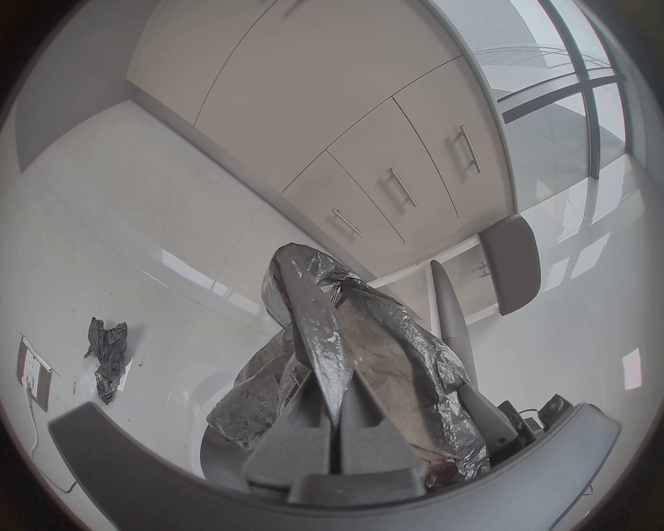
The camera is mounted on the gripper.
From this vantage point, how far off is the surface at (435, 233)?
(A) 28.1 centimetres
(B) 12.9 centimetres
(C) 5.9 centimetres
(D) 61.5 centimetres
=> (D)
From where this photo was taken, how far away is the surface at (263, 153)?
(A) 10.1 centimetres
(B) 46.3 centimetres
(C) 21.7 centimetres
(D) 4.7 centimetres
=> (B)
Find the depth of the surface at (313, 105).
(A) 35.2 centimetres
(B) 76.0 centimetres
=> (A)
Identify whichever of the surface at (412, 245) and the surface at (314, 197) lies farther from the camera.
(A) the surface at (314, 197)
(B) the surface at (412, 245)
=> (B)
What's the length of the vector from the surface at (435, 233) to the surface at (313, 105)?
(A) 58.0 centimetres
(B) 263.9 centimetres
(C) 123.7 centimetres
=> (A)
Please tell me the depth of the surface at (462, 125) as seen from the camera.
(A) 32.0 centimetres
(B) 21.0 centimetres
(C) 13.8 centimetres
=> (A)
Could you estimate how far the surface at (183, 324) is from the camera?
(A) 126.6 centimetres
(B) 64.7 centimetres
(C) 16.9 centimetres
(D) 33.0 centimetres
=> (D)
